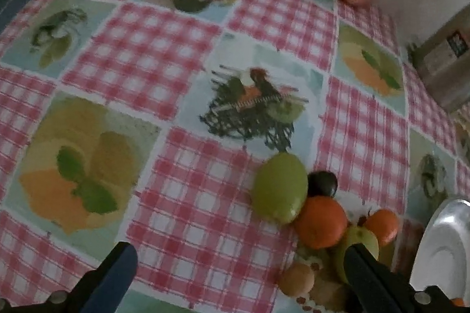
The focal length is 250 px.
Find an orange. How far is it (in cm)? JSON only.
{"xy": [321, 222], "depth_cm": 16.5}
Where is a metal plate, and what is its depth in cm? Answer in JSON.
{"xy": [439, 257], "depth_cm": 22.2}
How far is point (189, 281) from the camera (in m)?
0.17
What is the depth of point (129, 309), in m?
0.15
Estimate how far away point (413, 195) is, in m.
0.23
